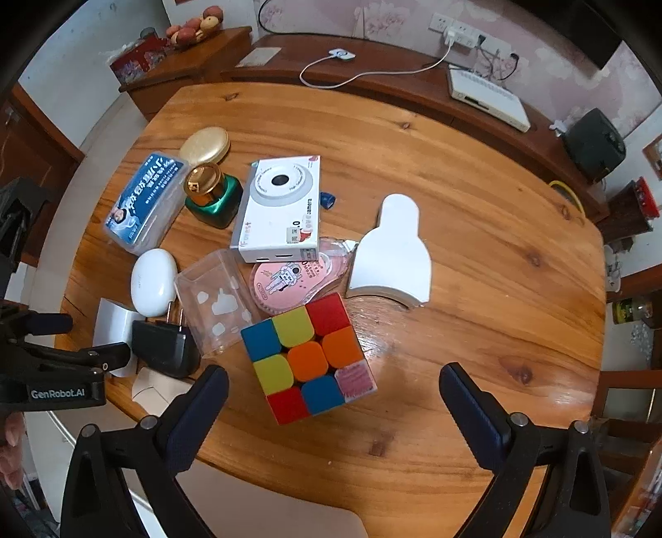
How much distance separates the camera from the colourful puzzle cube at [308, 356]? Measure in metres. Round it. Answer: ~0.12 m
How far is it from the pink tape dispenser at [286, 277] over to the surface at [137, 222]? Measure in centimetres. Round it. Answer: ~13 cm
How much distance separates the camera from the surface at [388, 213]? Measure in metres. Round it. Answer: ~0.17 m
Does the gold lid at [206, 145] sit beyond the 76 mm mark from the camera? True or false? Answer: True
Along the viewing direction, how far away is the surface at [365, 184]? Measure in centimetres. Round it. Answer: ~19 cm
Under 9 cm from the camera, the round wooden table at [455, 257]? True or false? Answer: False
